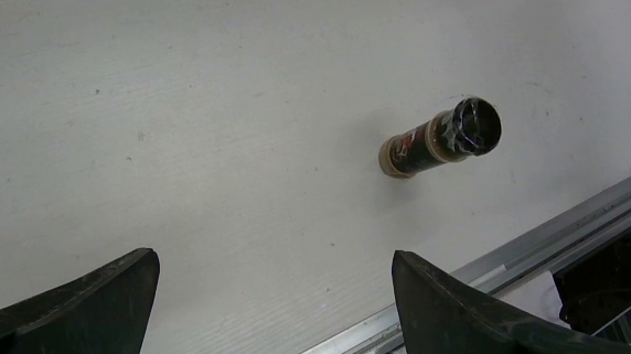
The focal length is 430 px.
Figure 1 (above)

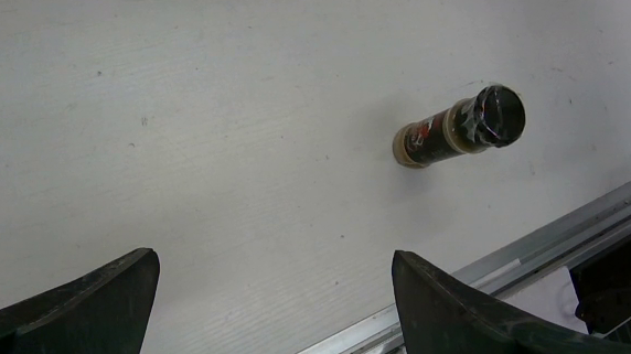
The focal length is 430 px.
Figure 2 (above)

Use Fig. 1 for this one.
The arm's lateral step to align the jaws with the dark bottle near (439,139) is 115 mm to the right.
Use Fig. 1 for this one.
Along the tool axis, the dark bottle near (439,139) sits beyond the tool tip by 160 mm.
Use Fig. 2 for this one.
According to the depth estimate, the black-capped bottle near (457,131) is 300 mm from the camera.
